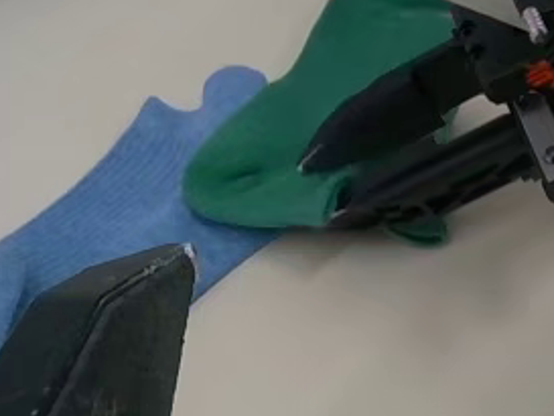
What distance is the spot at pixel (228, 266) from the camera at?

The spot at pixel (228, 266) sits about 27.6 centimeters away.

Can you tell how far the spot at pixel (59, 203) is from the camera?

Close to 31.0 centimeters.

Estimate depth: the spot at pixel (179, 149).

Approximately 32.6 centimeters.

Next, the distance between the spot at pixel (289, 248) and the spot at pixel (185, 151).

Around 7.0 centimeters, point to point.

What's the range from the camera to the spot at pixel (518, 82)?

18.6 centimeters.

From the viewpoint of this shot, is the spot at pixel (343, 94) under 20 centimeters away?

Nope

